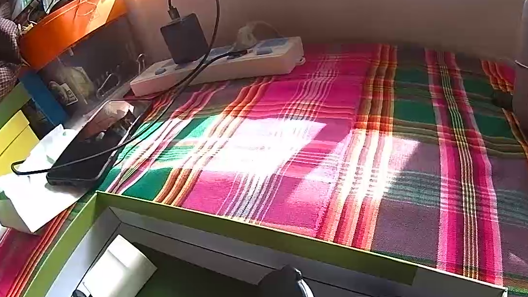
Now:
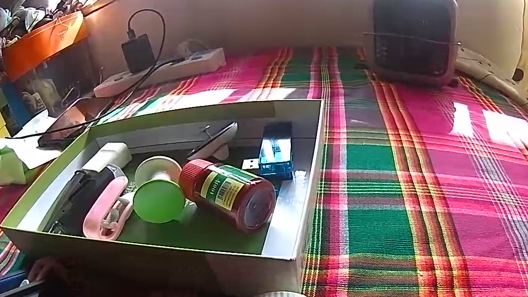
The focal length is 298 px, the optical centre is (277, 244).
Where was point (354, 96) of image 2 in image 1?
[505, 181]
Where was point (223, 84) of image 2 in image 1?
[303, 106]
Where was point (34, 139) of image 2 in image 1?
[41, 175]
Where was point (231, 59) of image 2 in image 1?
[313, 52]
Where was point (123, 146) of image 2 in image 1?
[139, 257]
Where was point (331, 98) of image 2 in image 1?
[475, 182]
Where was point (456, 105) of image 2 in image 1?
out of view
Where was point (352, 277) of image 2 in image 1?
out of view
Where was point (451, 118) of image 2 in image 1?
out of view
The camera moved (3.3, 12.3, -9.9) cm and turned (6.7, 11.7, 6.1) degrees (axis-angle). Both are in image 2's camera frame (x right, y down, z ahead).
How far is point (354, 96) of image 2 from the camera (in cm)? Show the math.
Match in image 1: (505, 181)
Lens distortion: too large to triangulate
Depth ~ 28.7 cm
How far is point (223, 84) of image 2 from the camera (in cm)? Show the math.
Match in image 1: (303, 106)
Lens distortion: too large to triangulate
Depth ~ 35.5 cm
